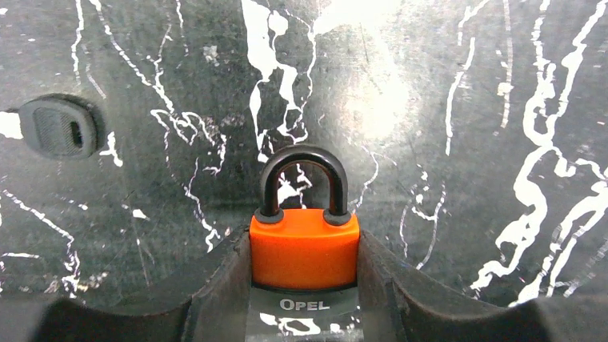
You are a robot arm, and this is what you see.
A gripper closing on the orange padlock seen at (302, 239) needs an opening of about 4 cm.
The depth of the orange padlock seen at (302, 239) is 12 cm.
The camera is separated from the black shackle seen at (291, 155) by 12 cm.
